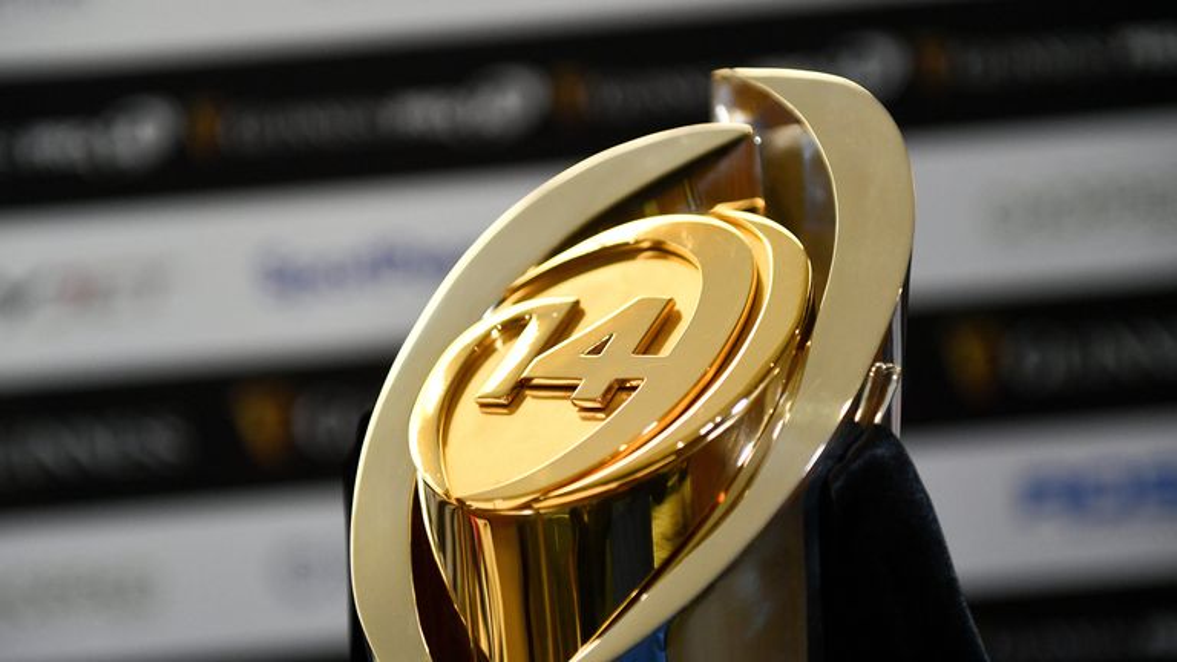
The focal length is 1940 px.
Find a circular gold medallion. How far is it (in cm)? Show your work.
Pixel: (604, 353)
Endpoints: (420, 469), (791, 236)
Apparent span = sqrt((791 - 420)**2 + (469 - 236)**2) = 438 px
Actual span ~ 14.0 cm
Distance = focal length * actual span / apparent span = 1940 * 14.0 / 438 = 62.0 cm
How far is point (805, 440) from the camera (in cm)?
57.8
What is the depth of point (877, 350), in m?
0.587
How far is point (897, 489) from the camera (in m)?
0.594
